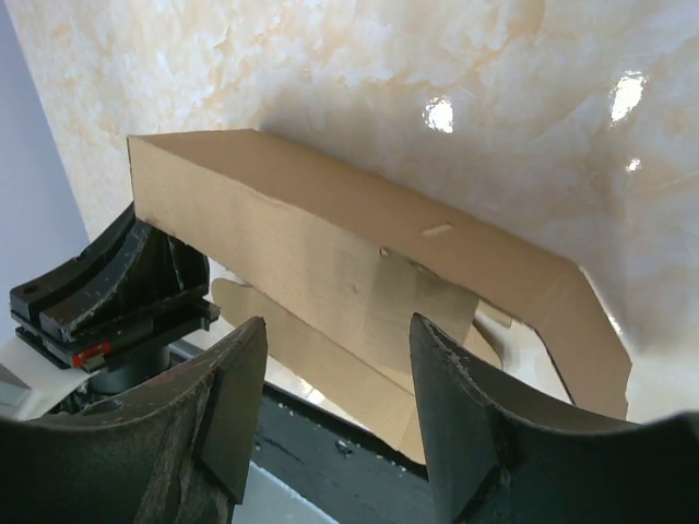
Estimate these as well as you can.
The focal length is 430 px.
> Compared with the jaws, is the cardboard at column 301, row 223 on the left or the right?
left
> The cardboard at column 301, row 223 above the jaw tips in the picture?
yes
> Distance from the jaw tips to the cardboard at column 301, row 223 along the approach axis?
5.0 centimeters
